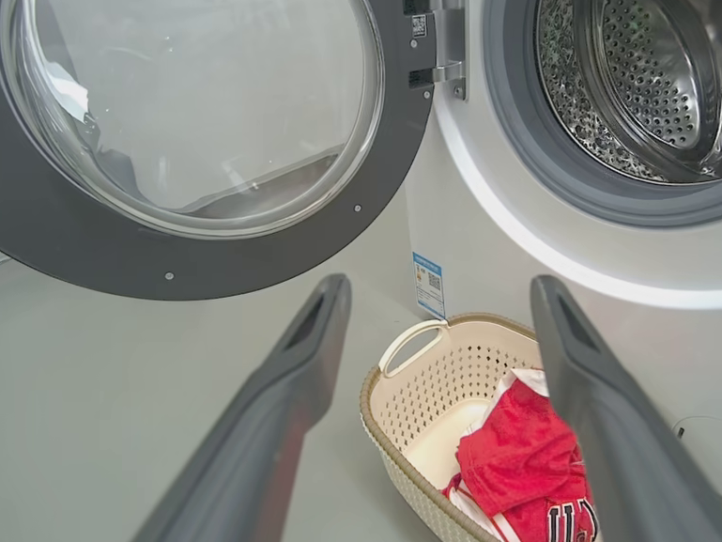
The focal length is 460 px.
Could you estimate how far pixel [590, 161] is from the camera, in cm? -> 47.5 cm
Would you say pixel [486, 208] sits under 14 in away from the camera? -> no
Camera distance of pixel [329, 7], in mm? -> 391 mm
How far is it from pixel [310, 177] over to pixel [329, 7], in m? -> 0.147 m
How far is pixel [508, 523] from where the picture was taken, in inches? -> 17.0 in
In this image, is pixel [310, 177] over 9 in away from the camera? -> yes
